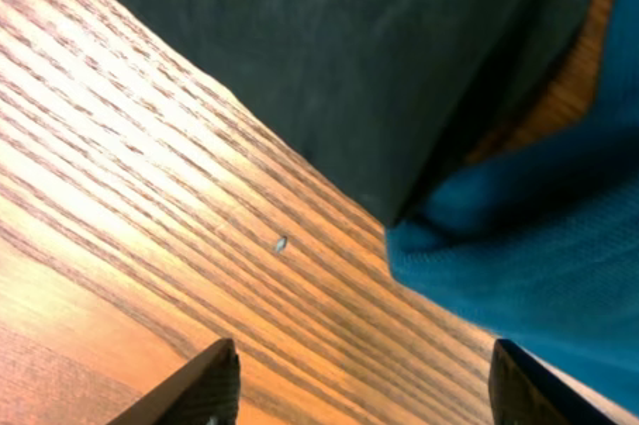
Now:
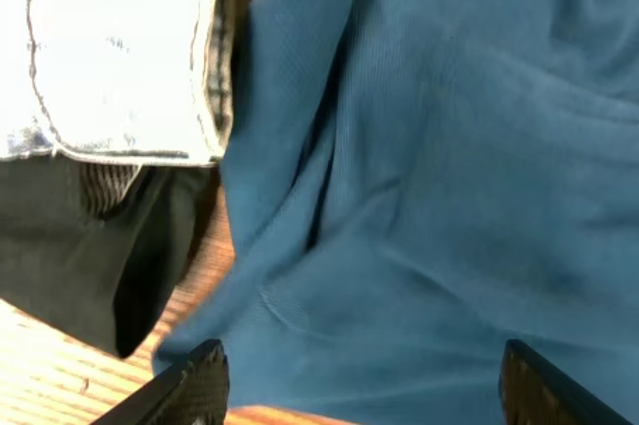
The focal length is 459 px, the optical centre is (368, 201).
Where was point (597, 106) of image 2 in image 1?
out of view
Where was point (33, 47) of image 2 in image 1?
out of view
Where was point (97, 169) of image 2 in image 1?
out of view
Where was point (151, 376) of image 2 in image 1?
[368, 258]
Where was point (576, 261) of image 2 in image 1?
out of view
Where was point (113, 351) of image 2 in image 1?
[388, 212]
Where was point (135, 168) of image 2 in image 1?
out of view
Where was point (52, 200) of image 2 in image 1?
out of view
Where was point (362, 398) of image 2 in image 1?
out of view
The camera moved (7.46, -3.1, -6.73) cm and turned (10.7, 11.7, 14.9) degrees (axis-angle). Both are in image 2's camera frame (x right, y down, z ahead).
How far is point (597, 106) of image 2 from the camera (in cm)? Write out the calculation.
Same point in image 1: out of view, so can't triangulate
Depth by eye ~ 19.5 cm
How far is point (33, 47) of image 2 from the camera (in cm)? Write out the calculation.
Same point in image 1: out of view, so can't triangulate
Depth by eye ~ 9.9 cm
